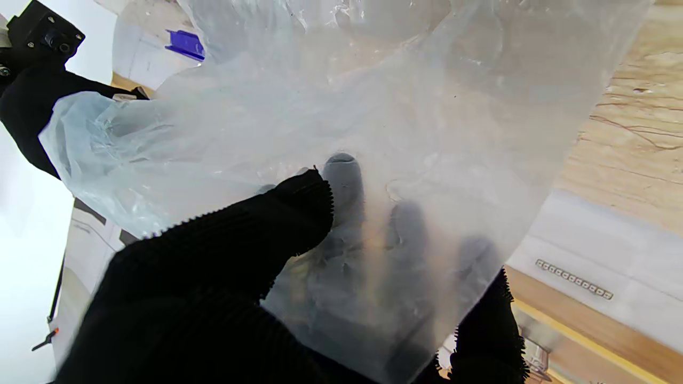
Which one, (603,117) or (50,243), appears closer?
(603,117)

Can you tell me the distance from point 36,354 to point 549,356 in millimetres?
1683

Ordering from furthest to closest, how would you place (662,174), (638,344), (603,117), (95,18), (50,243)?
(50,243), (95,18), (638,344), (662,174), (603,117)

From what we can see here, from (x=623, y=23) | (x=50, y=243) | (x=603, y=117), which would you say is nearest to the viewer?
(x=623, y=23)

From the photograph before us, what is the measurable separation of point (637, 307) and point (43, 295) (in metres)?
1.705

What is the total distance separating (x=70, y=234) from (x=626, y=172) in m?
1.540

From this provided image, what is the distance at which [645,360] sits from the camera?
0.982 feet

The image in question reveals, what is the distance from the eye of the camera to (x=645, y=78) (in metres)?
0.121

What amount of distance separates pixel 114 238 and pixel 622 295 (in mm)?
1246

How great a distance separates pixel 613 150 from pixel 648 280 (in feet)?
0.761

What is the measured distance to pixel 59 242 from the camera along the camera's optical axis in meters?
1.123

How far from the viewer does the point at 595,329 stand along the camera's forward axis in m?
0.328

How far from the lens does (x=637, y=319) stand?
31.4cm

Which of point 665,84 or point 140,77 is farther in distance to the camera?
point 140,77

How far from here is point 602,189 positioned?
277 mm

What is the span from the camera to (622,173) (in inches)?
8.77

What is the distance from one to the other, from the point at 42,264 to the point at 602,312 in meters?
1.642

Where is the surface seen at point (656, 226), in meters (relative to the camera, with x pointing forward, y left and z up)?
(0.317, -0.359, -0.028)

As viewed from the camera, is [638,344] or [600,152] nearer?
[600,152]

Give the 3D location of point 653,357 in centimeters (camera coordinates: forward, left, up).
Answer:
(29.7, -33.6, -16.3)

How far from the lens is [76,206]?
112.4 centimetres

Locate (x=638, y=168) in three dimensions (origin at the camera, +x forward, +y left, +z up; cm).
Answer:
(20.2, -21.5, 2.3)

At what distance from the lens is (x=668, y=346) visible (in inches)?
11.63
